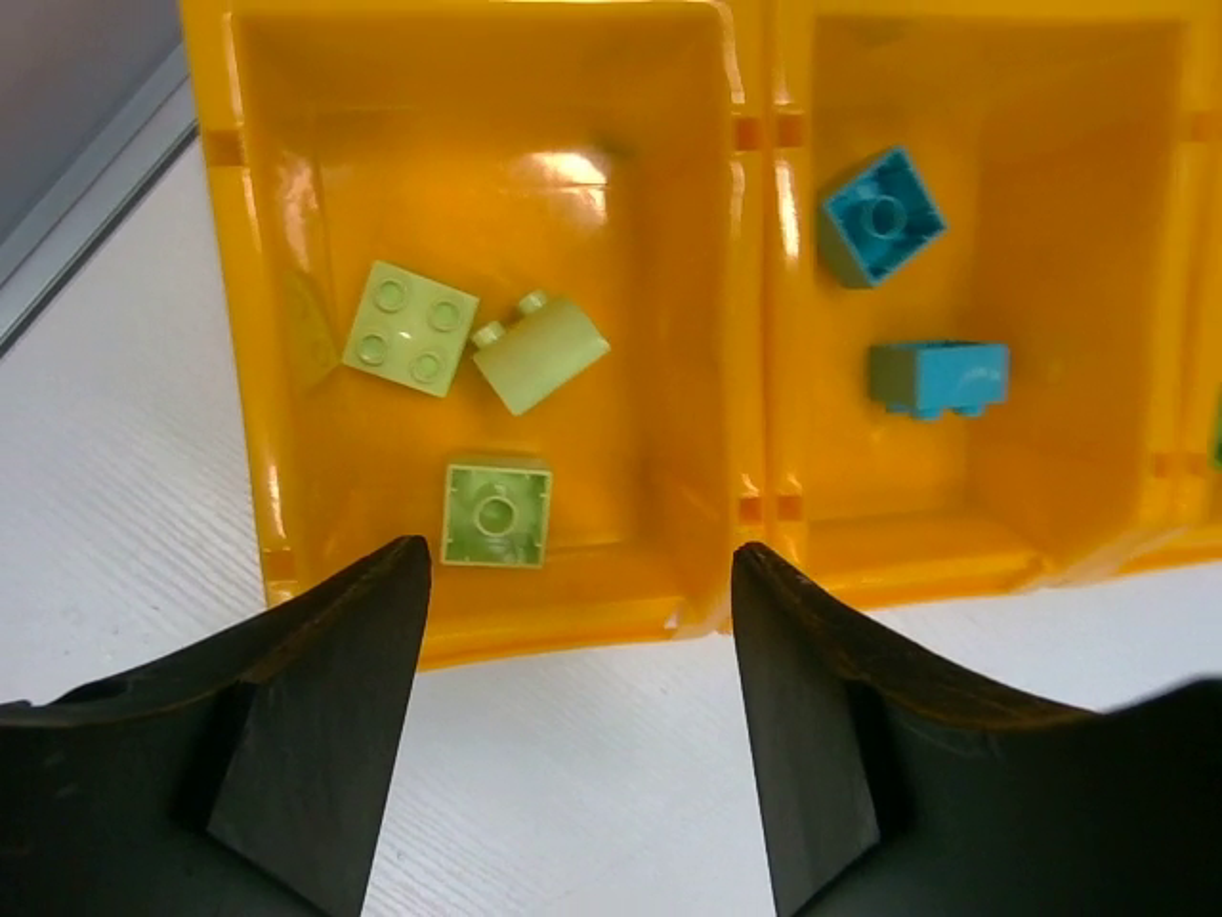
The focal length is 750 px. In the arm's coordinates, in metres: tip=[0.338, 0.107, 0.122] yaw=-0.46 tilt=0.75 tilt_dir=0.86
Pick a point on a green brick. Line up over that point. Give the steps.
Green brick: pixel (413, 319)
Where the gripper would land: (526, 482)
Offset right in the picture: about -0.032 m
Offset up in the picture: about 0.049 m
Picture right, in the arm's axes = (cos(yaw), sin(yaw)) = (cos(-0.46), sin(-0.46)) = (0.896, -0.444)
Picture up, in the arm's axes = (-sin(yaw), cos(yaw)) = (0.444, 0.896)
Move = offset right * picture right + offset up * picture up = -0.032 * (0.896, -0.444) + 0.049 * (0.444, 0.896) = (-0.007, 0.058) m
Goal = tip + move = (0.338, 0.107) + (-0.007, 0.058) = (0.331, 0.165) m
Distance to move = sqrt((-0.007)^2 + 0.058^2) = 0.058 m
Lined up before moving (within 0.02 m)? 0.058 >= 0.02, so no
